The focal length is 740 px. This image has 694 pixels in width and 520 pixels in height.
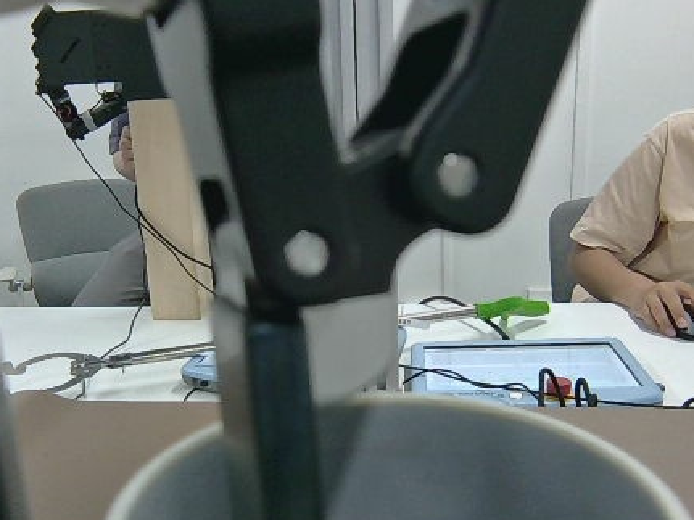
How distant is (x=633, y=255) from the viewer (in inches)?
58.09

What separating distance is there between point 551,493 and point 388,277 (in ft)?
0.231

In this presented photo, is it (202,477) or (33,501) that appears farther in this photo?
(33,501)

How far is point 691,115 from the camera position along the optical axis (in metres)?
1.402

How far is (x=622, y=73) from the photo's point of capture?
2.468 meters

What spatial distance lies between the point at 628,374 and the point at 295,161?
952 mm

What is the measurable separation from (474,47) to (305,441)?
0.060m

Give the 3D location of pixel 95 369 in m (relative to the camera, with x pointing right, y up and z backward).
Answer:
(-0.360, -0.157, -1.048)

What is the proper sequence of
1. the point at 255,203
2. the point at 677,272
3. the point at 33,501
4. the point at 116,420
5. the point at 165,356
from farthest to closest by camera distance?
the point at 677,272 → the point at 165,356 → the point at 116,420 → the point at 33,501 → the point at 255,203

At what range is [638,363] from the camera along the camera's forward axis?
3.226 feet

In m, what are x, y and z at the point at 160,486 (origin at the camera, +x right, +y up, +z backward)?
(-0.035, -0.042, -0.134)

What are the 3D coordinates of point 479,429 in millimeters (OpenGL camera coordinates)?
(28, -36, -157)

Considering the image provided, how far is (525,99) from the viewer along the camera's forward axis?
10.4cm

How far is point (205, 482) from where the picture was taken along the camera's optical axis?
0.467 feet

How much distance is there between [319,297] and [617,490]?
74 millimetres

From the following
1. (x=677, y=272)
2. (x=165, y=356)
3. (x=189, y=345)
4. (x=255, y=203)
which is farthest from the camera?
(x=677, y=272)

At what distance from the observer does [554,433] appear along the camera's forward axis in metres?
0.148

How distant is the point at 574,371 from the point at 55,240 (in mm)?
2031

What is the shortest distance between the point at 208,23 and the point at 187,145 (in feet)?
0.081

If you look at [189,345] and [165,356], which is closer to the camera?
[165,356]

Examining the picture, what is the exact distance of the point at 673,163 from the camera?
1413mm

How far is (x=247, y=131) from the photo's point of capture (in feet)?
0.299

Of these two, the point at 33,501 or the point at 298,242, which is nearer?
the point at 298,242
